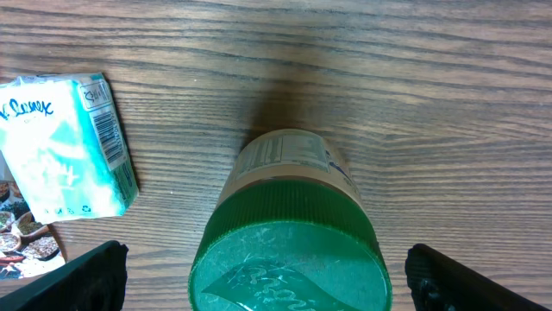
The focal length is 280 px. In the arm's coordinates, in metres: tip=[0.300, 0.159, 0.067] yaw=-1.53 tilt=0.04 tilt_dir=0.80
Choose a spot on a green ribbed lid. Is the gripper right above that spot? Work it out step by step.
Green ribbed lid: pixel (288, 257)
Going straight down, the gripper lands at: (272, 257)
Offset right in the picture ≈ 0.004 m
Offset up in the picture ≈ 0.011 m
Picture right, in the arm's axes = (cos(yaw), sin(yaw)) = (cos(-1.53), sin(-1.53)) = (0.041, -0.999)
Picture up, in the arm's axes = (-sin(yaw), cos(yaw)) = (0.999, 0.041)
Move = offset right × picture right + offset up × picture up = 0.004 × (0.041, -0.999) + 0.011 × (0.999, 0.041) = (0.011, -0.004) m
Target = tip + move = (0.300, 0.159) + (0.011, -0.004) = (0.311, 0.155) m
Length of the move = √(0.011² + (-0.004)²) = 0.012 m
Lined up (within 0.02 m)? 0.012 < 0.02, so yes
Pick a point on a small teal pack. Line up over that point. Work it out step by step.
Small teal pack: pixel (62, 139)
Going straight down, the gripper lands at: (272, 257)
Offset right in the picture ≈ -0.105 m
Offset up in the picture ≈ 0.022 m
Picture right, in the arm's axes = (cos(yaw), sin(yaw)) = (cos(-1.53), sin(-1.53)) = (0.041, -0.999)
Picture up, in the arm's axes = (-sin(yaw), cos(yaw)) = (0.999, 0.041)
Move = offset right × picture right + offset up × picture up = -0.105 × (0.041, -0.999) + 0.022 × (0.999, 0.041) = (0.018, 0.106) m
Target = tip + move = (0.300, 0.159) + (0.018, 0.106) = (0.318, 0.265) m
Length of the move = √(0.018² + 0.106²) = 0.108 m
Lined up already (within 0.02 m)? 0.108 ≥ 0.02, so no
